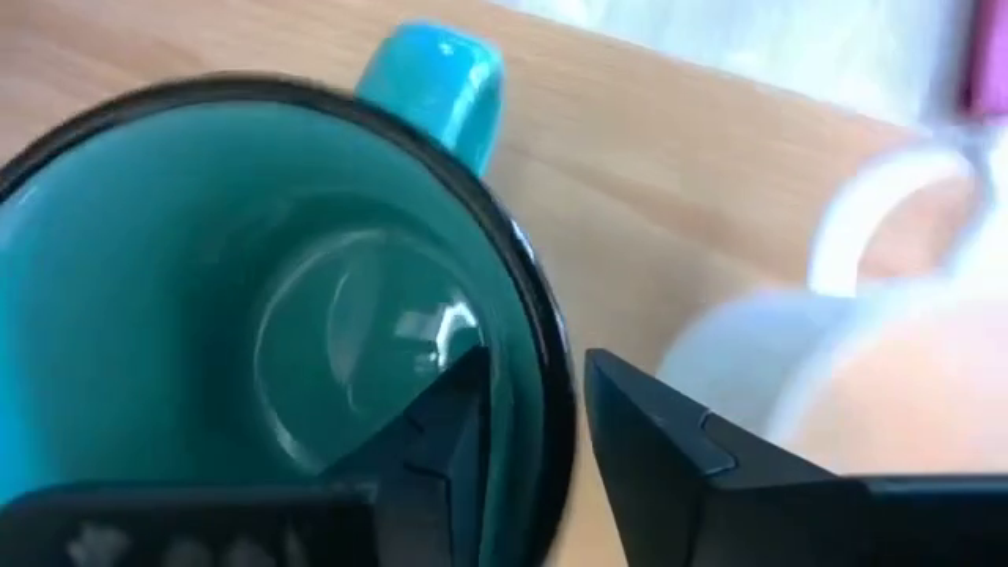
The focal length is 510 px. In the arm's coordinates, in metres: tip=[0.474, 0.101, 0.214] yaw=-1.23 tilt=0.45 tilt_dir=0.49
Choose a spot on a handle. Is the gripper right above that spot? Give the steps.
Handle: at (433, 79)
Spot straight below the gripper: (552, 372)
Error right in the picture ~ -0.026 m
Error up in the picture ~ 0.064 m
Picture right, in the arm's axes = (cos(yaw), sin(yaw)) = (cos(-1.23), sin(-1.23)) = (0.334, -0.942)
Picture up, in the arm's axes = (-sin(yaw), cos(yaw)) = (0.942, 0.334)
Move = error right * picture right + error up * picture up = -0.026 * (0.334, -0.942) + 0.064 * (0.942, 0.334) = (0.052, 0.046) m
Target = tip + move = (0.474, 0.101) + (0.052, 0.046) = (0.526, 0.147) m
Distance to move = sqrt(0.052**2 + 0.046**2) = 0.069 m
Lined up (within 0.02 m)? 0.069 >= 0.02, so no
